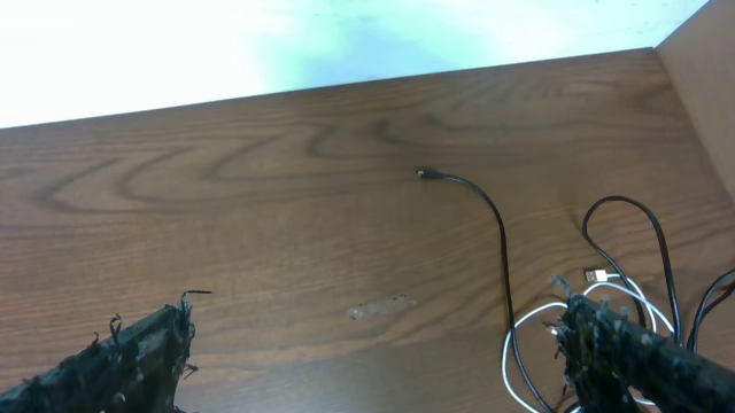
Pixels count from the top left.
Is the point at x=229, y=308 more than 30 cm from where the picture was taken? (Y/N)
Y
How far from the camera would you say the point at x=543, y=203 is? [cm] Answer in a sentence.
The camera sees the point at x=543, y=203 at a depth of 49.3 cm.
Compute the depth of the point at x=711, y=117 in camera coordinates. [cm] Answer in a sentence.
The point at x=711, y=117 appears at a camera distance of 52.2 cm.
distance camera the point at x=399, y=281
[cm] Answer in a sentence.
In camera coordinates, the point at x=399, y=281 has a depth of 45.0 cm.
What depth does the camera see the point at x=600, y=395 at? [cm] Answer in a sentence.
From the look of it, the point at x=600, y=395 is 8.1 cm from the camera.
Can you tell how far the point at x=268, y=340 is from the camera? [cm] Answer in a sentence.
In this image, the depth of the point at x=268, y=340 is roughly 42.1 cm.
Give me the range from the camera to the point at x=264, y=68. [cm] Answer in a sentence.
From the look of it, the point at x=264, y=68 is 46.9 cm from the camera.
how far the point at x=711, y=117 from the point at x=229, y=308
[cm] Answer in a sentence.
Taking depth into account, the point at x=711, y=117 and the point at x=229, y=308 are 69.7 cm apart.
